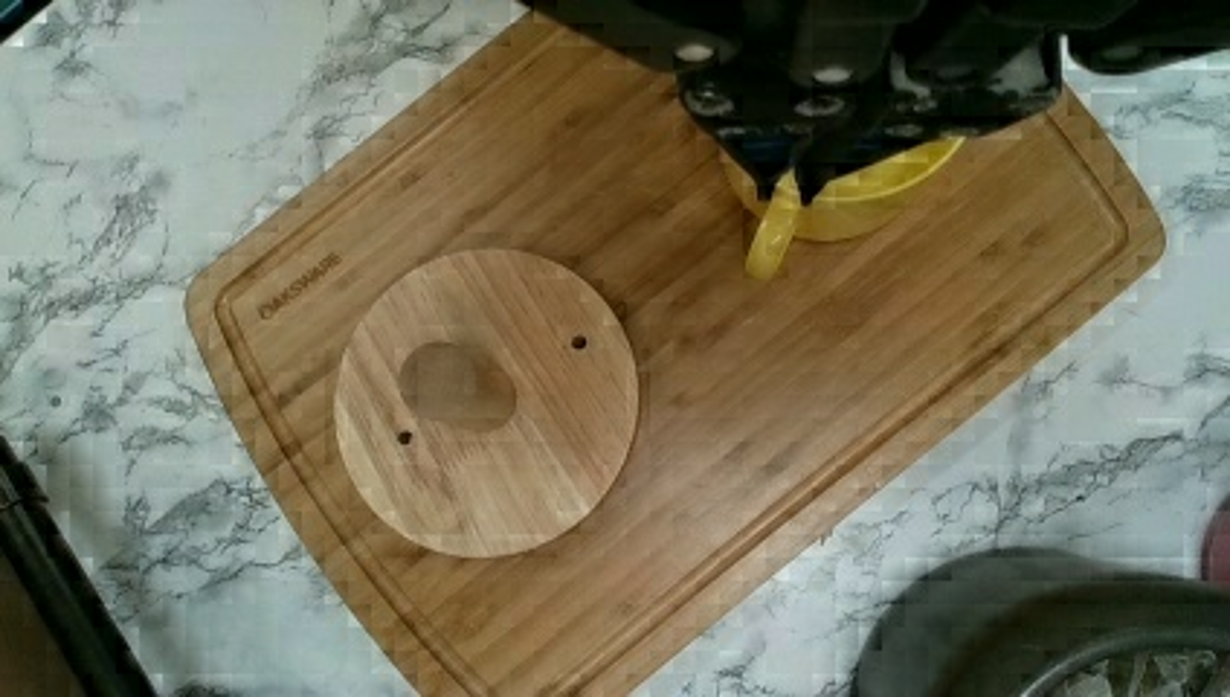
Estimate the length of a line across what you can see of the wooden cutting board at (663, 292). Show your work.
True size ≈ 29.6 cm
Edge pixels: (473, 56), (843, 515)
Apparent size = sqrt((843 - 473)^2 + (515 - 56)^2) = 590 px
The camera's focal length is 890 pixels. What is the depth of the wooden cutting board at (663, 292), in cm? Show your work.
Depth = focal length * true size / apparent size = 890 * 29.6 / 590 = 44.7 cm
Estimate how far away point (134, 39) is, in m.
0.507
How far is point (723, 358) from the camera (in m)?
0.426
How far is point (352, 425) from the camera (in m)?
0.414
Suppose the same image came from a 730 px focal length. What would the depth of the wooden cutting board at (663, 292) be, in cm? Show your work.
Depth = focal length * true size / apparent size = 730 * 29.6 / 590 = 36.6 cm
